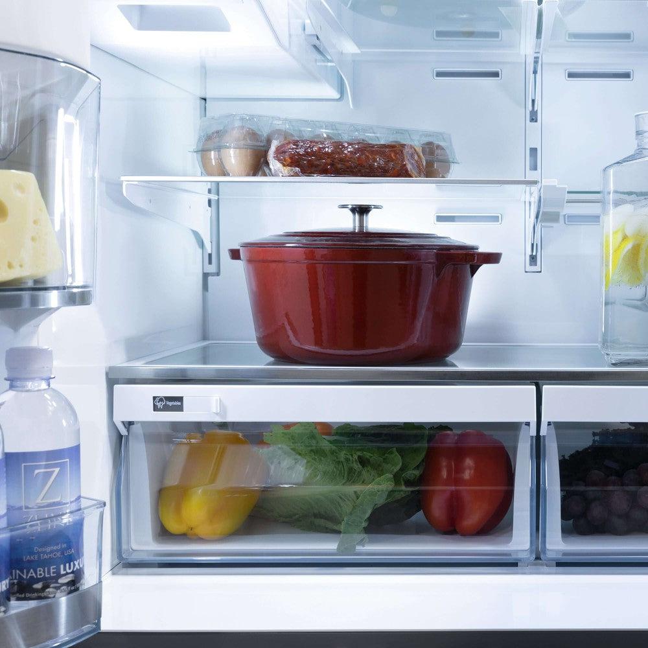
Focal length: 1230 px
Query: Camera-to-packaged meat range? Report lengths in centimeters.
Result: 132 cm
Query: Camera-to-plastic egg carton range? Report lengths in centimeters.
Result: 139 cm
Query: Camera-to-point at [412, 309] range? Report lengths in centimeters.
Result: 129 cm
